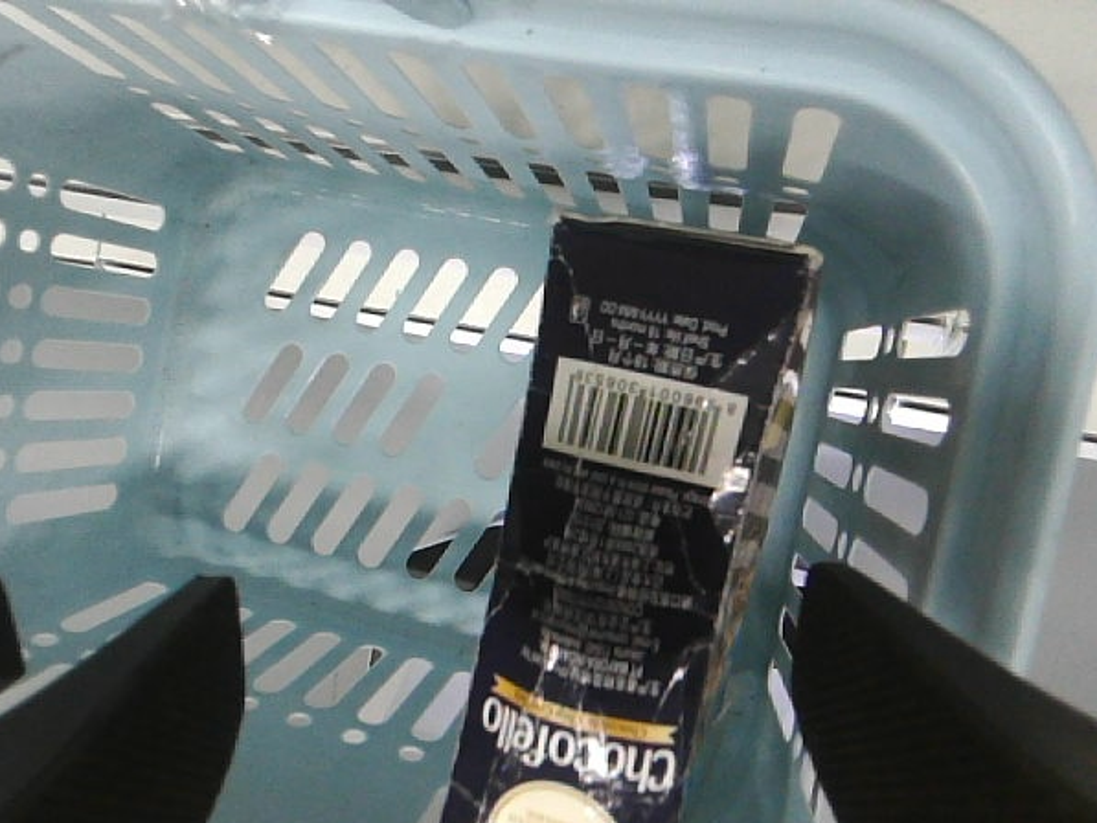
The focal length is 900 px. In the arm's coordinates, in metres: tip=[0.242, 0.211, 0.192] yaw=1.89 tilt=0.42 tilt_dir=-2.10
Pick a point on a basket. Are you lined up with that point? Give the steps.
Basket: at (239, 234)
Going straight down, the gripper lands at: (555, 601)
Error right in the picture ≈ -0.153 m
Error up in the picture ≈ 0.081 m
Picture right, in the arm's axes = (cos(yaw), sin(yaw)) = (cos(1.89), sin(1.89)) = (-0.314, 0.949)
Picture up, in the arm's axes = (-sin(yaw), cos(yaw)) = (-0.949, -0.314)
Move = error right × picture right + error up × picture up = -0.153 × (-0.314, 0.949) + 0.081 × (-0.949, -0.314) = (-0.029, -0.171) m
Goal = tip + move = (0.242, 0.211) + (-0.029, -0.171) = (0.213, 0.040) m
Distance to move = √((-0.029)² + (-0.171)²) = 0.173 m
Lined up (within 0.02 m)? 0.173 ≥ 0.02, so no
